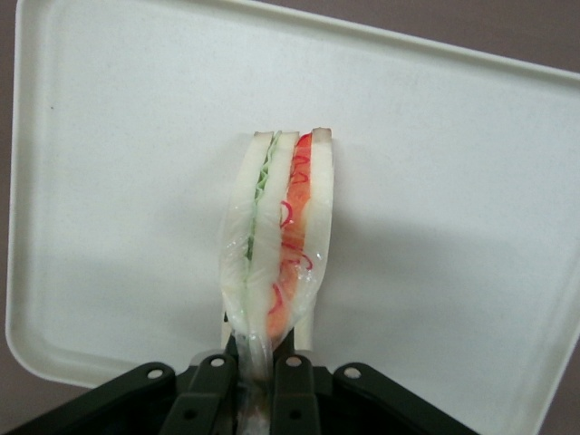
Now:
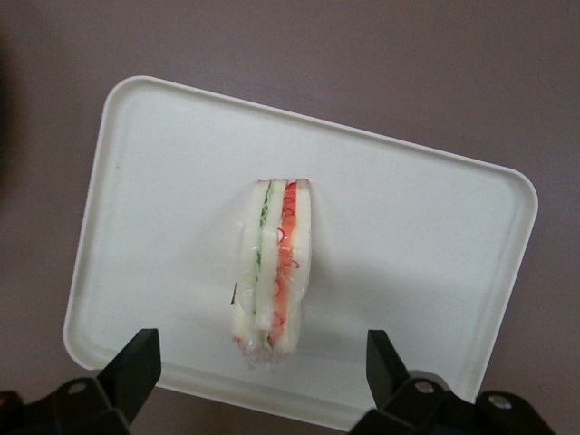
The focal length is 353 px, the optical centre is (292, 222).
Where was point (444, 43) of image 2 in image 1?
out of view
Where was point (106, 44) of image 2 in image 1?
out of view
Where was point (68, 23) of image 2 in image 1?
out of view
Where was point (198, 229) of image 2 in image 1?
[171, 192]
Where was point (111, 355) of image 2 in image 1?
[74, 358]
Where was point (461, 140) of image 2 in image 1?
[549, 43]
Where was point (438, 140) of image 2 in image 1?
[512, 46]
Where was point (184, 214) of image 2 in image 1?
[151, 171]
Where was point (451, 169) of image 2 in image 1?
[530, 91]
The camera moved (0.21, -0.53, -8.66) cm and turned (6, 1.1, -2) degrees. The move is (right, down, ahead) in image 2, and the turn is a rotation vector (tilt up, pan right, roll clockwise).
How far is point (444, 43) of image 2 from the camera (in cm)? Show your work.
Match in image 1: out of view, so can't triangulate
Depth ≈ 29.5 cm
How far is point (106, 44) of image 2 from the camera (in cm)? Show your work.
Match in image 1: out of view, so can't triangulate
Depth ≈ 29.8 cm
